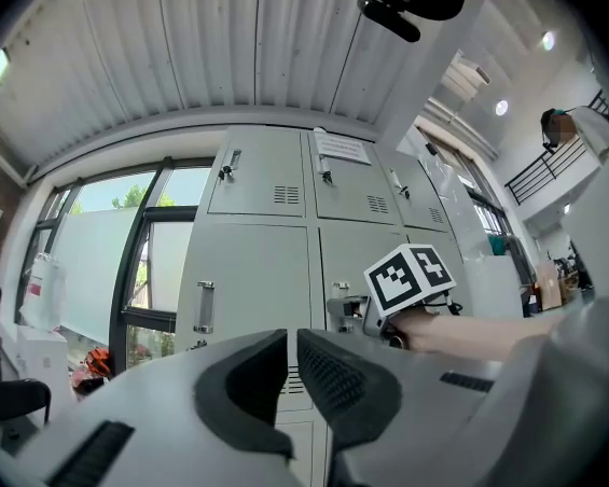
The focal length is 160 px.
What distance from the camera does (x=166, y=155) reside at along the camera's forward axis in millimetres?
1224

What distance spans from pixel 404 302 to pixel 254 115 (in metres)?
1.650

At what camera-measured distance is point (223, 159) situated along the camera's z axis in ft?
1.493

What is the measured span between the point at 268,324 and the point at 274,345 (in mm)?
245

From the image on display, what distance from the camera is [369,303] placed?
0.197 metres

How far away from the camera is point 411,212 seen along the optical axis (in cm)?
51.1

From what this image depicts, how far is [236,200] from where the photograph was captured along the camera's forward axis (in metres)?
0.401

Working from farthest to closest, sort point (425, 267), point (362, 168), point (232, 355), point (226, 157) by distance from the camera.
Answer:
1. point (362, 168)
2. point (226, 157)
3. point (425, 267)
4. point (232, 355)

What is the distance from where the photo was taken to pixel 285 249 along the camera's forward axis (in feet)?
1.216

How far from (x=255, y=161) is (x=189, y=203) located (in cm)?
112.1

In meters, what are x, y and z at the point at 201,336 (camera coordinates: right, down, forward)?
(-0.203, 0.185, 0.256)

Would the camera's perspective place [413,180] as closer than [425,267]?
No

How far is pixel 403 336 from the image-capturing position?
0.174 meters

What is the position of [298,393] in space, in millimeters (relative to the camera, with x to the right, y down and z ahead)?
(-8, 295, 246)

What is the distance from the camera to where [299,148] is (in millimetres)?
536

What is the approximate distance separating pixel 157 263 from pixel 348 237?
1.405 metres

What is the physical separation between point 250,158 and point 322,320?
0.509 m

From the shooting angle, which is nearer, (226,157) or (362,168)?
(226,157)

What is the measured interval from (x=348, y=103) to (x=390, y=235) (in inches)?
61.23

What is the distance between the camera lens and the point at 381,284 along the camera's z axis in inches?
7.24

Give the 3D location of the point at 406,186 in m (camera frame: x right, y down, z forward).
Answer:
(0.357, -0.199, 0.507)

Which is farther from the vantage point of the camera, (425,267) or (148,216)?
(148,216)

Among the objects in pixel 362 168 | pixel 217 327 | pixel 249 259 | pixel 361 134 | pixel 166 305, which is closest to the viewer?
pixel 217 327
